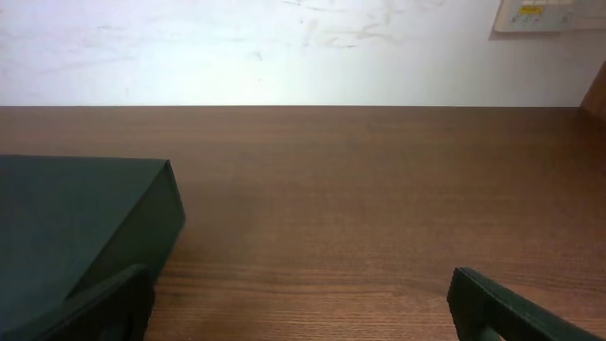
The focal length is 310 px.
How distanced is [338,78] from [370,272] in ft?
1.35

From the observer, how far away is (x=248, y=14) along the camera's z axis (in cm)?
53.2

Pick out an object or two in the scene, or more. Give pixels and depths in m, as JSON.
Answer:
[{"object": "small wall plate", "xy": [540, 14], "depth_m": 0.526}]

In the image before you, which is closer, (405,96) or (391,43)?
(391,43)

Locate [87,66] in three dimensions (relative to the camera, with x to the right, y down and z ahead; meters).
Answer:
(-0.406, -0.196, 0.580)

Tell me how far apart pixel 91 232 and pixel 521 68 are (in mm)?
723

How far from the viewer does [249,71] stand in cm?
58.8

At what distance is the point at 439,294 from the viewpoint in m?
0.27

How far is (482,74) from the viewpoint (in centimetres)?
59.1

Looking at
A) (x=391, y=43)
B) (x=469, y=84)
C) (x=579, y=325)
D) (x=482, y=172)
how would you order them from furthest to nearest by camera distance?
1. (x=469, y=84)
2. (x=391, y=43)
3. (x=482, y=172)
4. (x=579, y=325)

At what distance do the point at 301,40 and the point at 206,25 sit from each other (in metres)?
0.17

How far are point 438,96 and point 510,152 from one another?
19.5cm

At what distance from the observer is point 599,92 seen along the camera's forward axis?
58.8cm

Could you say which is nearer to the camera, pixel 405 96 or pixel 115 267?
pixel 115 267

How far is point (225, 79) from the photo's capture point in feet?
1.96

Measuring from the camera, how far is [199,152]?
0.47 metres

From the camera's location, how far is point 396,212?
0.36 metres

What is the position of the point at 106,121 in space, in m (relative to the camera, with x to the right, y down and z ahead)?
(-0.356, -0.088, 0.561)
